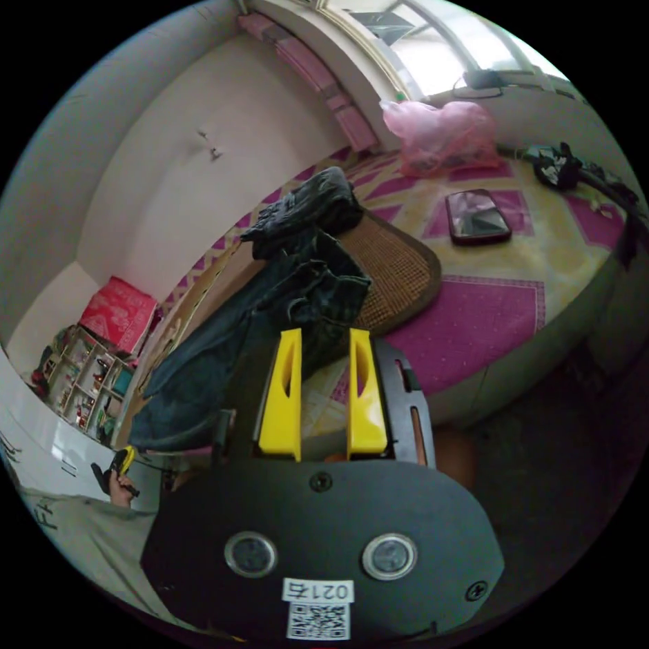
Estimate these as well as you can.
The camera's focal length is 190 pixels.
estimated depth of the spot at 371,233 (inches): 18.7
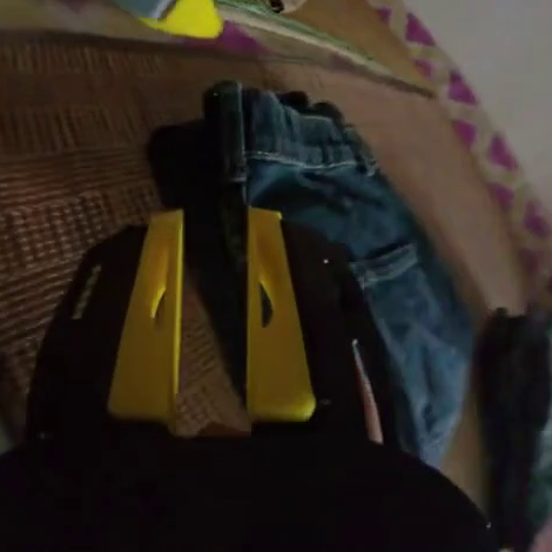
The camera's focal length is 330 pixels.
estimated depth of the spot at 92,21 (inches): 10.5
